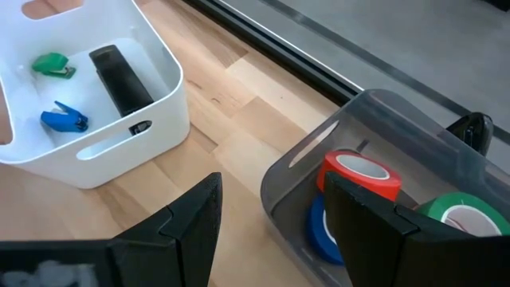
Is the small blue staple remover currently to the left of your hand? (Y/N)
Y
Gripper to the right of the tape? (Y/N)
N
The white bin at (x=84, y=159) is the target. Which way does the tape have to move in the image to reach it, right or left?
Left
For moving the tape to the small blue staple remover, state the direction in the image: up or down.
Up
